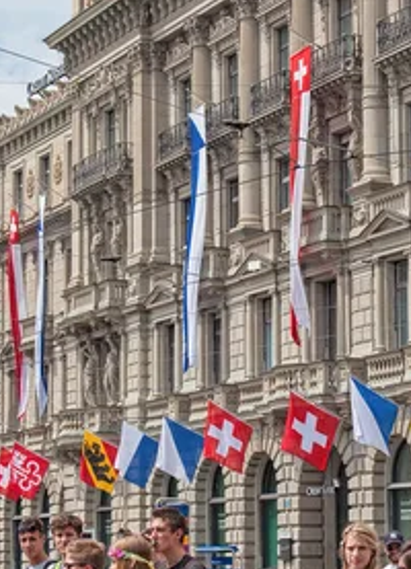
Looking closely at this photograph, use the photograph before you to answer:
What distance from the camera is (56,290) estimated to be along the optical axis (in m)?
62.3

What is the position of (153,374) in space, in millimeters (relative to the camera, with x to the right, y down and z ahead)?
(-1506, 2601, 52540)

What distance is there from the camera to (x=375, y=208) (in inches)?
1650

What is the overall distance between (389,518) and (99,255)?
56.7 ft

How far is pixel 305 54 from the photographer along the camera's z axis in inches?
1481

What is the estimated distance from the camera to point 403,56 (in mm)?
41274

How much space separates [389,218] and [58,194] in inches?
906

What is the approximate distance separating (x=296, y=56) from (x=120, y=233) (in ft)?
59.2

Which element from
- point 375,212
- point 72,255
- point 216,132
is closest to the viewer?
point 375,212

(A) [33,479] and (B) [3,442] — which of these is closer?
(A) [33,479]

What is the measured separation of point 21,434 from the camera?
62014mm

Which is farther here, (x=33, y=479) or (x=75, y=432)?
(x=75, y=432)

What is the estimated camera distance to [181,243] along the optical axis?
52.1 m

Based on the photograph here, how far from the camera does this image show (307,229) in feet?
145

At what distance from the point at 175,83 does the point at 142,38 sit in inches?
79.2

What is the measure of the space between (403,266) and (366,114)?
3.72 meters

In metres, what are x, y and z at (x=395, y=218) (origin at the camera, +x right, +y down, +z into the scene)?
(4.27, -1.48, 40.89)

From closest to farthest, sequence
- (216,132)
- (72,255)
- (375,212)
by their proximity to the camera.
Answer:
(375,212)
(216,132)
(72,255)

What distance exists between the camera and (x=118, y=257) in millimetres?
54759

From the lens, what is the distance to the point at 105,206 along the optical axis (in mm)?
56269

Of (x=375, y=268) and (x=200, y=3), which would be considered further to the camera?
(x=200, y=3)

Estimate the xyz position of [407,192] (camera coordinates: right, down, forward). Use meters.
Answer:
(4.53, -2.07, 40.76)

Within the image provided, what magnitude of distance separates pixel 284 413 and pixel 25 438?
64.4 feet
